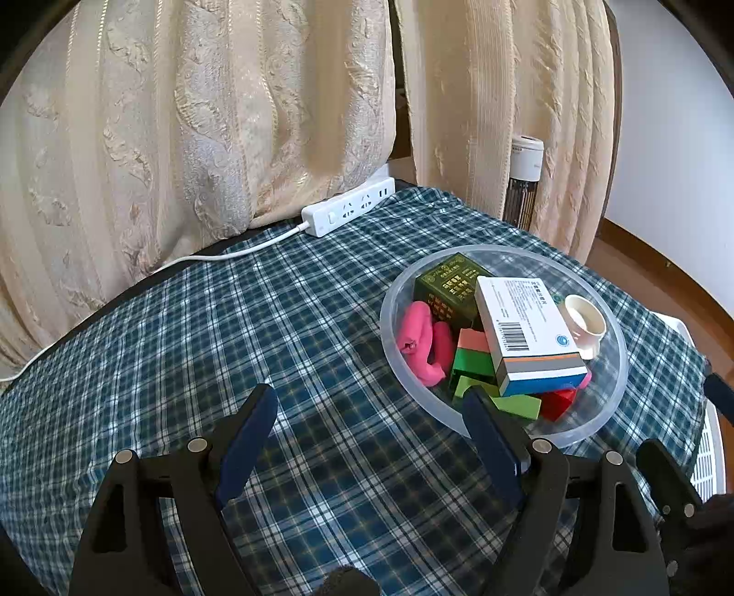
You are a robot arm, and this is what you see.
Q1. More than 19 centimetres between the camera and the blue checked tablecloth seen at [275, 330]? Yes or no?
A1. Yes

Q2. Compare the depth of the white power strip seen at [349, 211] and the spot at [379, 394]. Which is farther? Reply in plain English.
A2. For the white power strip seen at [349, 211] versus the spot at [379, 394], the deeper object is the white power strip seen at [349, 211].

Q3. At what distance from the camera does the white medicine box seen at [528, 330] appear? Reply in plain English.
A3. Looking through the camera, the white medicine box seen at [528, 330] is about 17.3 centimetres away.

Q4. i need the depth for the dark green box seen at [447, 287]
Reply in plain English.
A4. The dark green box seen at [447, 287] has a depth from the camera of 24.0 centimetres.

